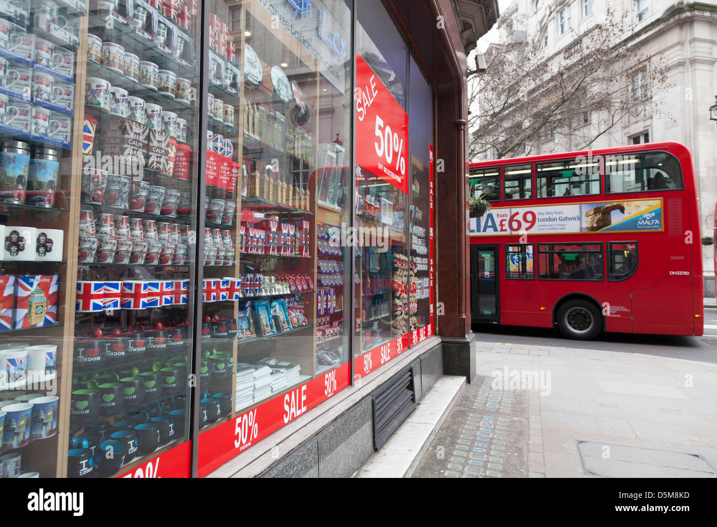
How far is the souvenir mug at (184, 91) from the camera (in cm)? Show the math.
Endpoints: (183, 77), (183, 101)
Actual size ≈ 10.8 cm
Apparent size = 101 − 77 = 24 px
Focal length ≈ 440 px
Depth = focal length × actual size / apparent size = 440 × 10.8 / 24 = 198.0 cm
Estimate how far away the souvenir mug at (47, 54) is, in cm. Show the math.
Endpoints: (37, 37), (60, 49)
Actual size ≈ 8.8 cm
Apparent size = √((60 − 37)² + (49 − 37)²) = 26 px
Depth = focal length × actual size / apparent size = 440 × 8.8 / 26 = 148.9 cm
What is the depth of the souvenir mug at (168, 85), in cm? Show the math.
Endpoints: (167, 70), (167, 95)
Actual size ≈ 11.4 cm
Apparent size = 95 − 70 = 25 px
Depth = focal length × actual size / apparent size = 440 × 11.4 / 25 = 200.6 cm
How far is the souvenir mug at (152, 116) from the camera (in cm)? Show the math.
Endpoints: (153, 103), (152, 129)
Actual size ≈ 11.3 cm
Apparent size = √((153 − 152)² + (129 − 103)²) = 26 px
Depth = focal length × actual size / apparent size = 440 × 11.3 / 26 = 191.2 cm
